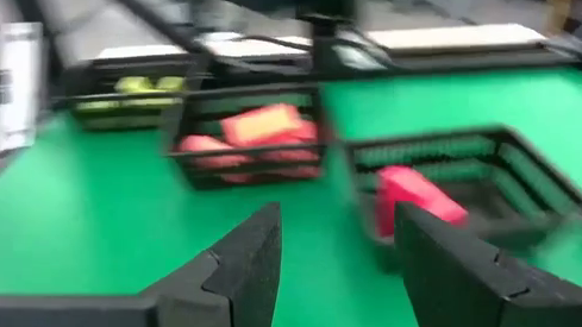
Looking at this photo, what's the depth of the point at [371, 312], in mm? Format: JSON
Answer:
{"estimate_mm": 249}
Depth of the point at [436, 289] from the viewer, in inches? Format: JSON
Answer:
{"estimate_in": 3}
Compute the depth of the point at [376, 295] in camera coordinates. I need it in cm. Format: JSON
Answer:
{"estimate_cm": 26}
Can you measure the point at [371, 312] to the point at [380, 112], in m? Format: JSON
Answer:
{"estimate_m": 0.25}
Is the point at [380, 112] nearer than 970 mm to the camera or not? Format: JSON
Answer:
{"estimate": true}
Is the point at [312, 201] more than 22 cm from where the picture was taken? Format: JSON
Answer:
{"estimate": true}
